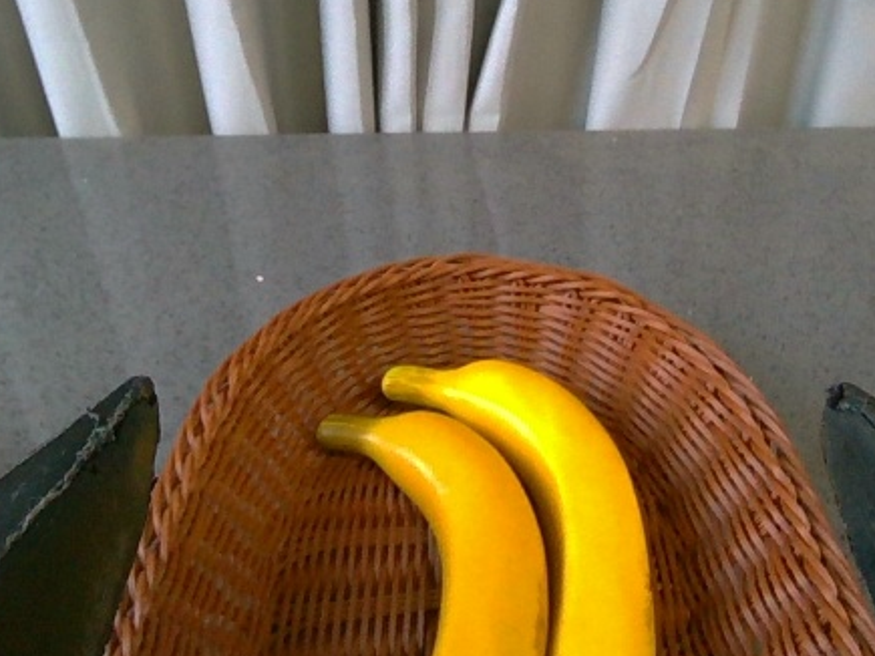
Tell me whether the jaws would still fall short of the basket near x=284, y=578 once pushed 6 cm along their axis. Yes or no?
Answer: yes
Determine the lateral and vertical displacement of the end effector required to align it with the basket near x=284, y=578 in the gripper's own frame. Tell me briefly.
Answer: You'd move 0.065 m to the left and 0.214 m down.
